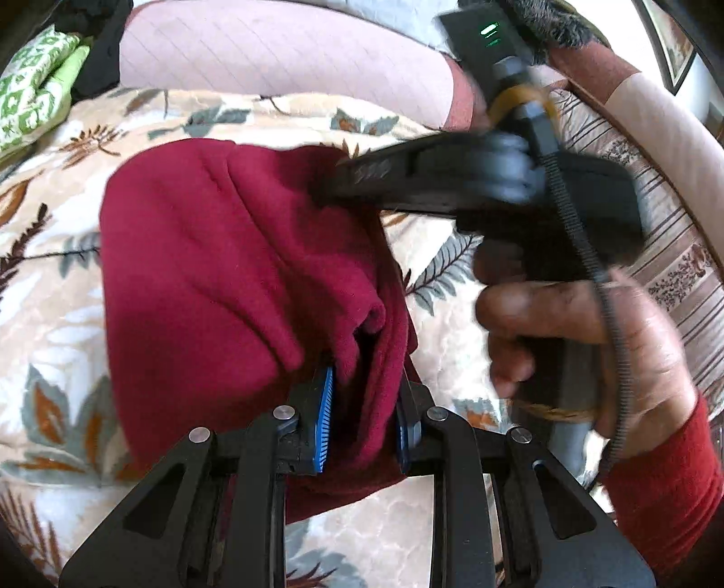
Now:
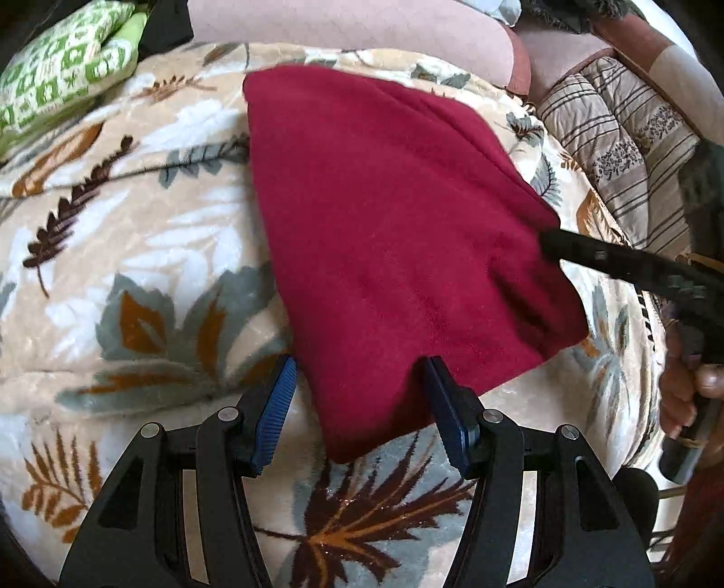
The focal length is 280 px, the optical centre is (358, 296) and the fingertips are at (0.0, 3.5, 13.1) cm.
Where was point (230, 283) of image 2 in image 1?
[106, 389]
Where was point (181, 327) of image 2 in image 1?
[74, 424]
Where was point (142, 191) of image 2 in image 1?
[47, 277]
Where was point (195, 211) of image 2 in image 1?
[84, 309]
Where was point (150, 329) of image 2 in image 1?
[55, 421]
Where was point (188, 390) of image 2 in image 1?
[83, 478]
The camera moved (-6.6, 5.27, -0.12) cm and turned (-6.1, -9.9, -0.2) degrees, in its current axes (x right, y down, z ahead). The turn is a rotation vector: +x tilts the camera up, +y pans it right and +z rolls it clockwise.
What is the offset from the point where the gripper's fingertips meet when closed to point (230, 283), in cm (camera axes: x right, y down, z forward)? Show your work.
Same point in image 1: (106, 389)
Lens distortion: too large to triangulate
Depth ≈ 15.0 cm
Right of the camera ≈ -7.4 cm
Down from the camera ≈ -0.7 cm
Offset = (right, down, depth) − fingertips = (-7.4, -0.7, 15.0) − (0.0, 3.5, 13.1) = (-7.4, -4.2, 1.9) cm
Between the fingers? no
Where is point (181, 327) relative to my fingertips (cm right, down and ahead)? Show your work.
Same point in image 1: (74, 424)
Lens distortion: too large to triangulate
Depth ≈ 13.1 cm
Right of the camera ≈ -9.7 cm
Down from the camera ≈ 1.7 cm
Offset = (right, down, depth) − fingertips = (-9.7, 1.7, 13.1) − (0.0, 3.5, 13.1) = (-9.7, -1.8, 0.0) cm
Between the fingers? no
